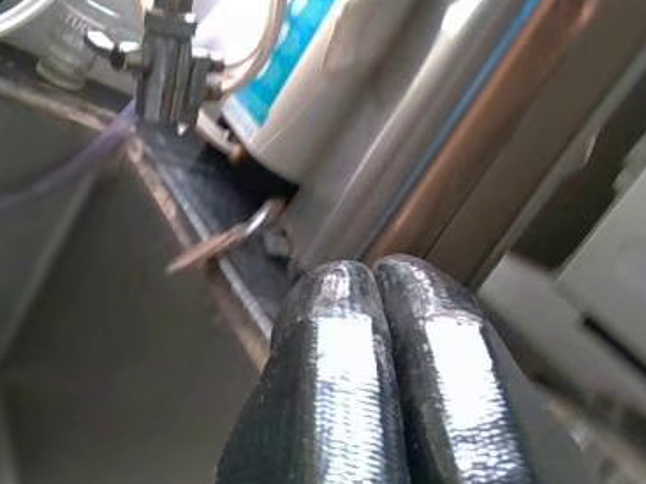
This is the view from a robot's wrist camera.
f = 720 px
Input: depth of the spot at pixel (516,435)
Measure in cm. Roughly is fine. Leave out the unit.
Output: 6
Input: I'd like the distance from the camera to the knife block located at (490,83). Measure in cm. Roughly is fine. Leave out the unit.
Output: 38
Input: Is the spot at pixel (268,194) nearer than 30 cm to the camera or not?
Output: No
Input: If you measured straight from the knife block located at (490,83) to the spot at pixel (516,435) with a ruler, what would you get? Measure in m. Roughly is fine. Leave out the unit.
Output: 0.34
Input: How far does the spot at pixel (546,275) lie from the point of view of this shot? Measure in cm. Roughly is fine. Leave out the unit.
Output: 69
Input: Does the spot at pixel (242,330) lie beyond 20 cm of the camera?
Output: Yes
